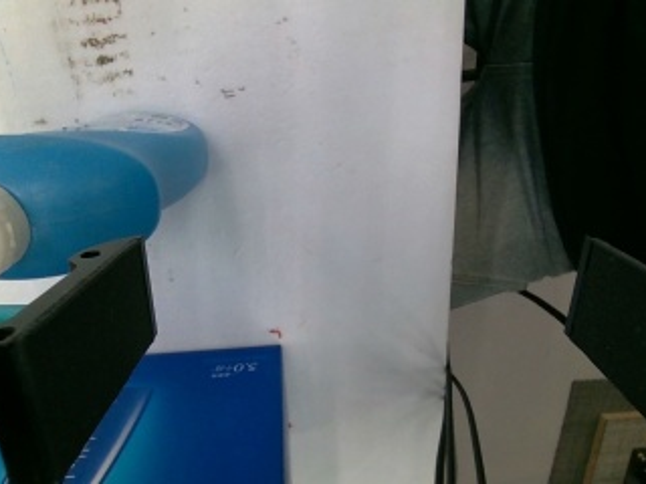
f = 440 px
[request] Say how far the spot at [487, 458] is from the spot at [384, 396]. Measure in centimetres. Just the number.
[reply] 118.4
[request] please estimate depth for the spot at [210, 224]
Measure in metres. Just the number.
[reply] 0.326
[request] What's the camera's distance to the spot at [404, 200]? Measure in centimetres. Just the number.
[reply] 33.5
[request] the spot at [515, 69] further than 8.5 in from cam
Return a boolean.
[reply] true
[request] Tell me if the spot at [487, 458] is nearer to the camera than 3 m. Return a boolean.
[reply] true
